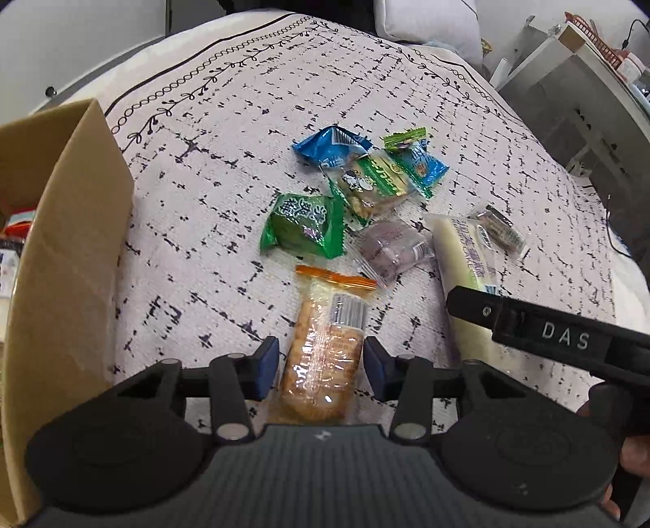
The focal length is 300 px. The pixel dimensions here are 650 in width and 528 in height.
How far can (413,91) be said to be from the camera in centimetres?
34.0

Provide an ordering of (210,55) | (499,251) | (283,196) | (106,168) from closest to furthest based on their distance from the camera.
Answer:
(106,168) < (283,196) < (499,251) < (210,55)

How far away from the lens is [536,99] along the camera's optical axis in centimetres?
60.9

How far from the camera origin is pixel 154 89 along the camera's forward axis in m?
0.238

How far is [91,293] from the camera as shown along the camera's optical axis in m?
0.117

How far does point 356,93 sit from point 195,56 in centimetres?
20.3

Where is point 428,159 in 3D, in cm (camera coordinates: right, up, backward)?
(9.2, 9.7, -23.9)

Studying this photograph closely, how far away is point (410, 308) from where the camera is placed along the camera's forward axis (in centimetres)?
19.6

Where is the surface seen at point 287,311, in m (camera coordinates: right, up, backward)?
(-0.021, -0.024, -0.179)

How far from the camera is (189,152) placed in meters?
0.216

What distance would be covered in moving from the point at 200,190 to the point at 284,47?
265 mm

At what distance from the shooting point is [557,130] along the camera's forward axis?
606mm

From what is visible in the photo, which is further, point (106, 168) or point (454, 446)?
point (106, 168)

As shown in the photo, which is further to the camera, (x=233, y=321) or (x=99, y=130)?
(x=233, y=321)

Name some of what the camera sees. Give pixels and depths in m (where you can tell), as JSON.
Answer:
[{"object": "orange-topped cracker pack", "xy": [325, 349], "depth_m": 0.139}, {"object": "purple cake", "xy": [392, 247], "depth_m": 0.189}, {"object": "green pack", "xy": [305, 229], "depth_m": 0.177}, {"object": "green-and-clear biscuit pack", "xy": [372, 185]}, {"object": "patterned bedspread", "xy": [228, 195], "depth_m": 0.208}, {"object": "open cardboard box", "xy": [68, 243], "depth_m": 0.097}]

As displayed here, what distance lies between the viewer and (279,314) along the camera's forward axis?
17.8 cm

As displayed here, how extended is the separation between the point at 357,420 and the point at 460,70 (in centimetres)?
49.9

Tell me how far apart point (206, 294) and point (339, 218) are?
94 millimetres
